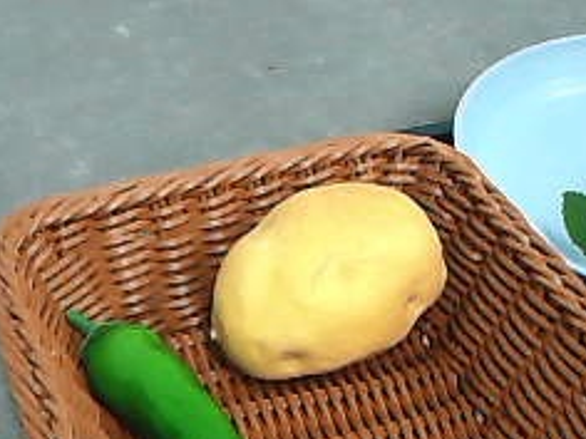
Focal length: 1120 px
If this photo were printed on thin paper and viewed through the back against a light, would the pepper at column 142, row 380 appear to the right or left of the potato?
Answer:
right
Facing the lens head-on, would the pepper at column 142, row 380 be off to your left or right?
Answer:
right
